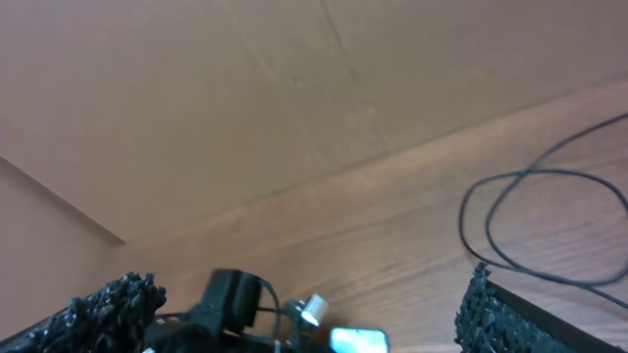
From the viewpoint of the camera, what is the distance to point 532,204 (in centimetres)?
45.8

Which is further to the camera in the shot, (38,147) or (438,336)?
(38,147)

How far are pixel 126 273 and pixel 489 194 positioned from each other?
2.952 ft

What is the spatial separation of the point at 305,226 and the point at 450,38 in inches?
16.76

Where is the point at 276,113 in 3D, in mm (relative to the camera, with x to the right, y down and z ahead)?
(-68, -120, 620)

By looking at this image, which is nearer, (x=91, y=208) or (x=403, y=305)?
(x=403, y=305)

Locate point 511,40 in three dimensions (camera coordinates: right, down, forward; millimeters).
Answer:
(321, -216, 506)

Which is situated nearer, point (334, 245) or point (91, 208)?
point (334, 245)

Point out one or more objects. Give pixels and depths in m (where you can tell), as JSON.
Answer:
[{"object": "phone", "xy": [358, 340]}, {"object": "table", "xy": [392, 235], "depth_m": 0.537}]

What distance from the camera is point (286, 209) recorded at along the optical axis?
0.72 metres

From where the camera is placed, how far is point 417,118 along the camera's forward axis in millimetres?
610

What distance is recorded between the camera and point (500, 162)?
1.734ft

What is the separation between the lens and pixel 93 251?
93.7cm

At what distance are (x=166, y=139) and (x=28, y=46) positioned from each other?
270 mm

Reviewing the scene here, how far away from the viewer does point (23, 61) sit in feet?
1.89

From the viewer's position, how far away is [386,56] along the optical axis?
53.5cm

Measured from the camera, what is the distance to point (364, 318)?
468mm

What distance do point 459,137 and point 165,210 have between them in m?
0.72
